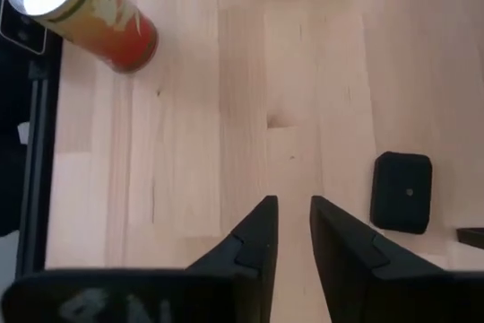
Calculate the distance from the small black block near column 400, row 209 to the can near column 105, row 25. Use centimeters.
28.6 cm
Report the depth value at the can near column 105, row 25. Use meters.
0.243 m
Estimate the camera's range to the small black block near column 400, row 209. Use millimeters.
220 mm
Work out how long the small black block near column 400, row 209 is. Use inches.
2.4 in
